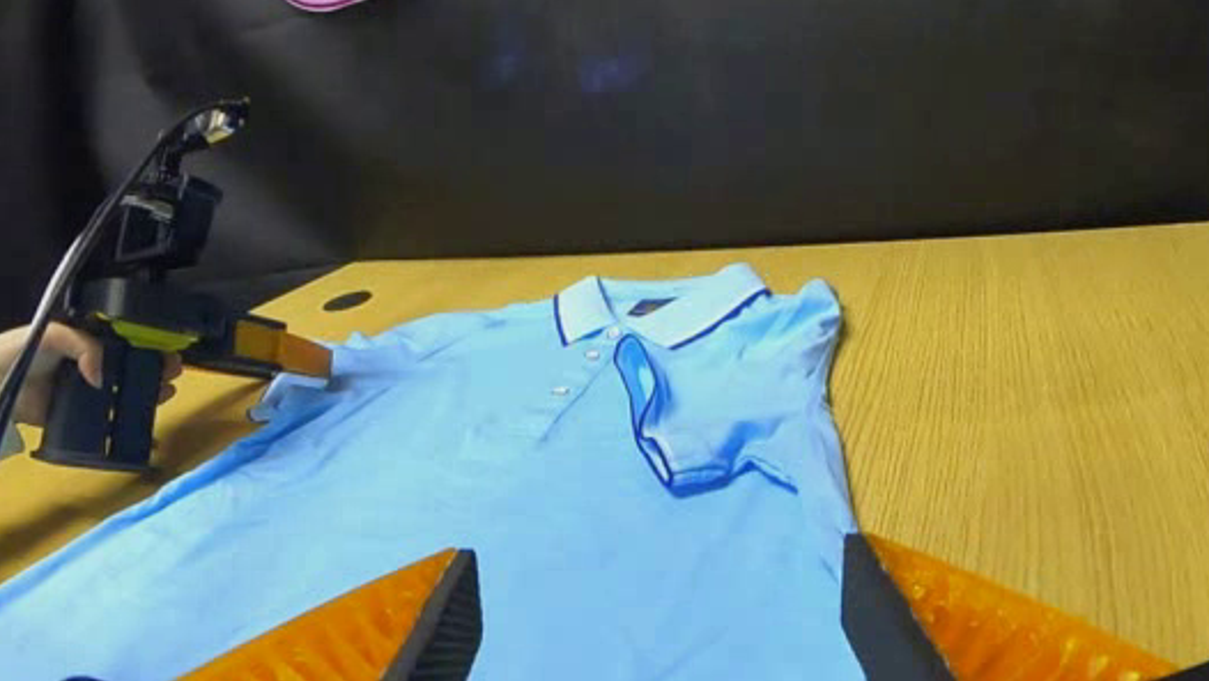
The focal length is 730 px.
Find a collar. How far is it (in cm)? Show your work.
Location: (589, 309)
Edges: (557, 319), (749, 302)
Size in pixels = sqrt((749 - 557)^2 + (319 - 302)^2) = 193 px
True size ≈ 14.7 cm
Depth = focal length * true size / size in pixels = 730 * 14.7 / 193 = 55.6 cm
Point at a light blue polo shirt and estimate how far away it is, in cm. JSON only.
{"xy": [589, 435], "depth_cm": 38.2}
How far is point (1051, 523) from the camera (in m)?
0.24
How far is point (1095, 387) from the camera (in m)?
0.33
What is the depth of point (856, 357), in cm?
42.4
